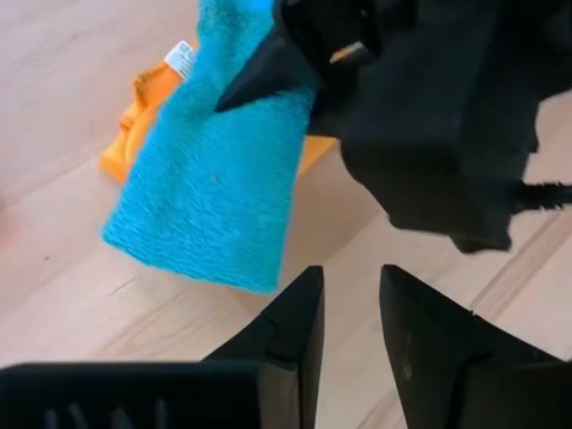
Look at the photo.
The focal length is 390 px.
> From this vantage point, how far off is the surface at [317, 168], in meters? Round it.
Approximately 0.27 meters.
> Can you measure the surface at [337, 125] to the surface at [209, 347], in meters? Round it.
Approximately 0.15 meters.
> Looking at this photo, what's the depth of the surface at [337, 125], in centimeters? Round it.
Approximately 17 centimeters.
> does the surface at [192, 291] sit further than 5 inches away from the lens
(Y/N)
Y.
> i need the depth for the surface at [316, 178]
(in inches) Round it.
Approximately 11 inches.
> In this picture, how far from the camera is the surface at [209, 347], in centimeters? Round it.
Approximately 23 centimeters.
